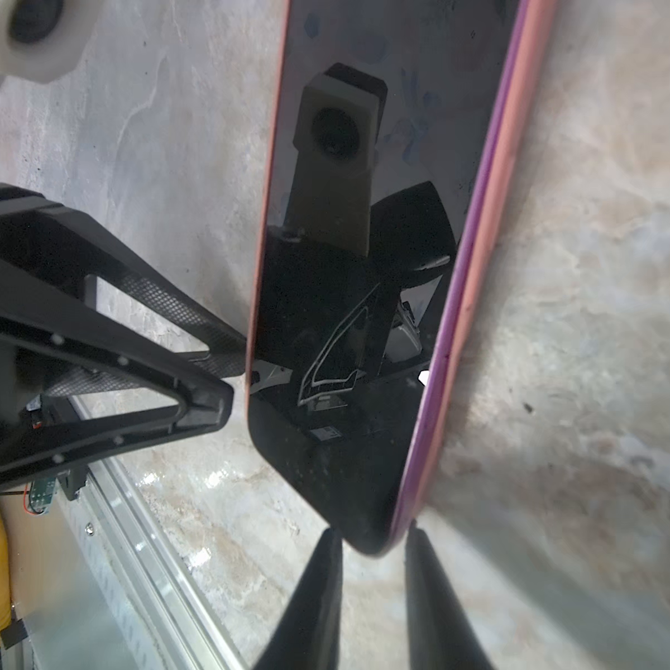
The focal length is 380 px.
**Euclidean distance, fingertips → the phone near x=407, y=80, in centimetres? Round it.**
It measures 11 centimetres.

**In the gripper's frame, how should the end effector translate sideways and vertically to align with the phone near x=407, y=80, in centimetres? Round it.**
It's 1 centimetre to the right and 10 centimetres up.

